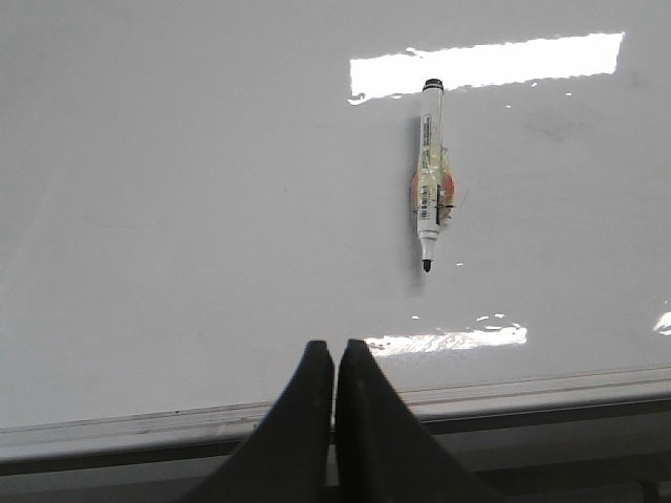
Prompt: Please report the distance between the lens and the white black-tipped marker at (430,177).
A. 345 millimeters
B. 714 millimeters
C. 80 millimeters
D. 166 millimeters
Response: A. 345 millimeters

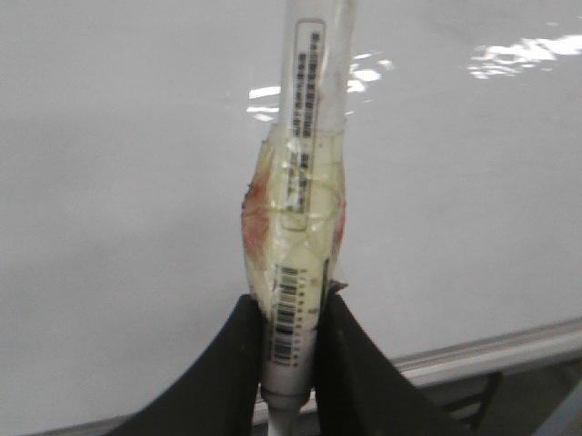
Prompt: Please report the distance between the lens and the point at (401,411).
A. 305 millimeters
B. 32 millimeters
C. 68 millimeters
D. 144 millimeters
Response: C. 68 millimeters

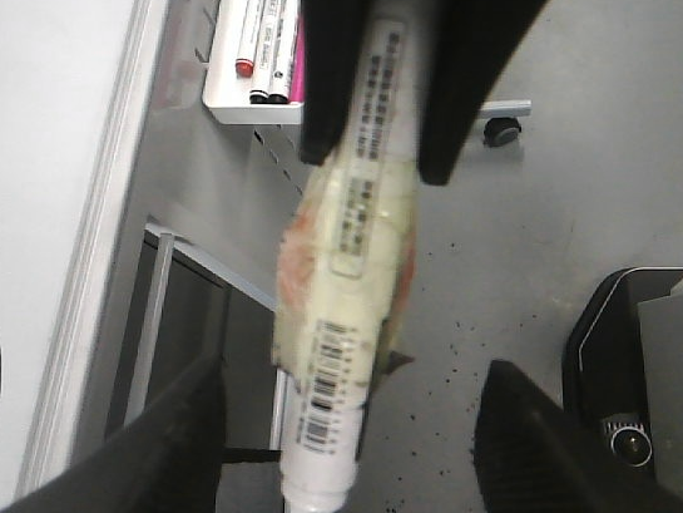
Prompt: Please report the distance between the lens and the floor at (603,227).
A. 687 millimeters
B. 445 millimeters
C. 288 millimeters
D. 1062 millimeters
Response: D. 1062 millimeters

